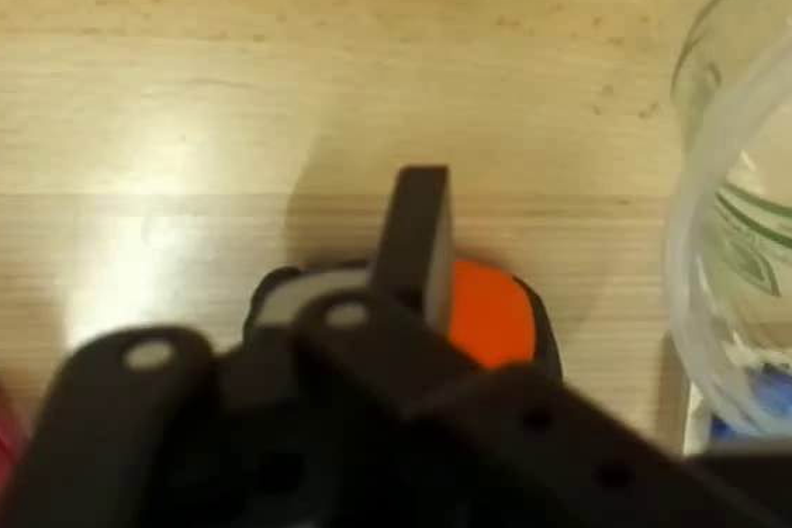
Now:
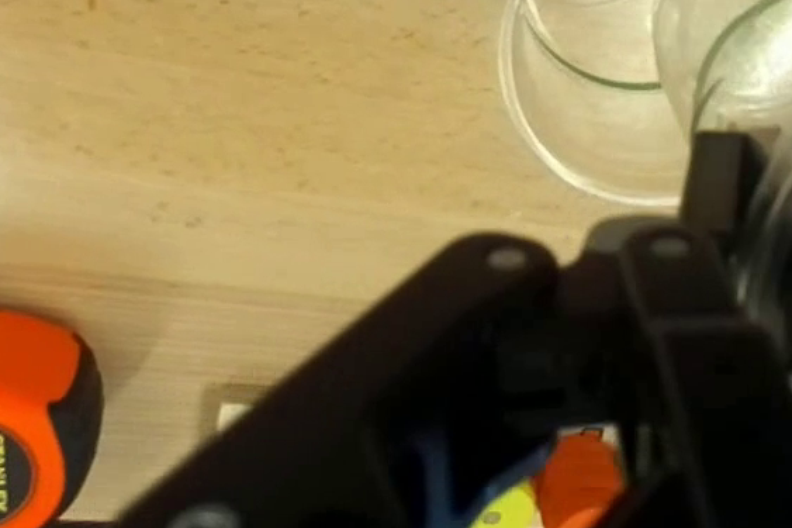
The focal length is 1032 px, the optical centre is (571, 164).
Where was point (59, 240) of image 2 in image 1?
[483, 153]
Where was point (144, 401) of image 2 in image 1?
[593, 361]
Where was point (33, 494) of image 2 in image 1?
hidden
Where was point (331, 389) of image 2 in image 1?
on the gripper
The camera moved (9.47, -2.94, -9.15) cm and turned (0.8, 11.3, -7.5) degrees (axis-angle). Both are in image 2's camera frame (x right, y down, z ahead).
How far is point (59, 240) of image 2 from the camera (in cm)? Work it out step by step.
Same point in image 1: (483, 153)
Lens distortion: small
Corrected for the turn = (483, 153) rotated by (-0.8, -11.3, 7.5) degrees = (274, 142)
Parallax in x = 274 - 59 = 215 px
Pixels from centre = 274 - 571 = -297 px
Depth = (focal length * move right - pixels from centre * move ahead) / parallax = (1032 * 9.47 - (-297) * (-9.15)) / 215 = (9773.04 - 2717.55) / 215 = 7055.49 / 215 = 32.8 cm
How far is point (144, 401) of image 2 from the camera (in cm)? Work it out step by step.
Same point in image 1: (593, 361)
Lens distortion: small
Corrected for the turn = (593, 361) rotated by (-0.8, -11.3, 7.5) degrees = (360, 367)
Parallax in x = 360 - 144 = 216 px
Pixels from centre = 360 - 571 = -211 px
Depth = (focal length * move right - pixels from centre * move ahead) / parallax = (1032 * 9.47 - (-211) * (-9.15)) / 216 = (9773.04 - 1930.65) / 216 = 7842.39 / 216 = 36.3 cm
